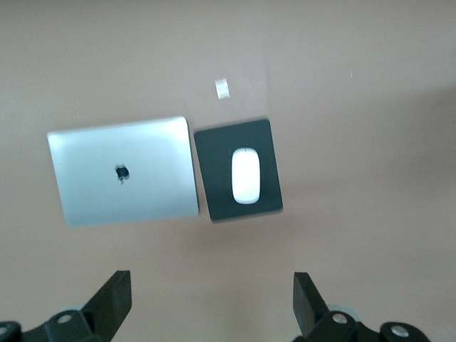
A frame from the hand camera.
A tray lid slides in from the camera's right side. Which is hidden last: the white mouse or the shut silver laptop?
the shut silver laptop

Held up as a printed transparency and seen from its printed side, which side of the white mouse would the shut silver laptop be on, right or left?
left

